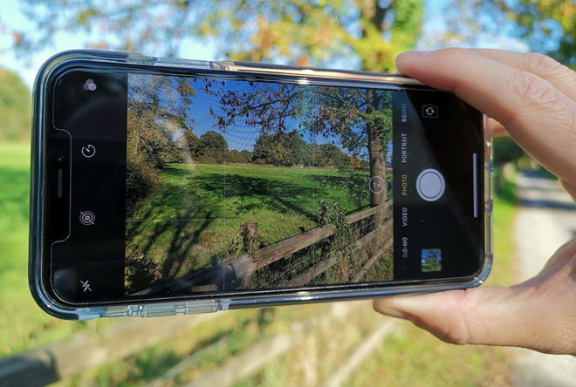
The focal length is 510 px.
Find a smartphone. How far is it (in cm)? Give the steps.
Pixel: (250, 186)
Opposite edges: (33, 183), (487, 190)
Apparent size = √((487 − 33)² + (190 − 183)²) = 454 px
Physical size ≈ 15.5 cm
Depth = focal length × physical size / apparent size = 510 × 15.5 / 454 = 17.4 cm
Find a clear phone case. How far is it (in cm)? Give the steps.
Pixel: (214, 302)
Opposite edges: (32, 183), (490, 214)
Apparent size = √((490 − 32)² + (214 − 183)²) = 459 px
Physical size ≈ 15.1 cm
Depth = focal length × physical size / apparent size = 510 × 15.1 / 459 = 16.8 cm
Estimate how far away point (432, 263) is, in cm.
19.2
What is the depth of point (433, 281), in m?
0.190
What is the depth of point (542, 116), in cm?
16.7
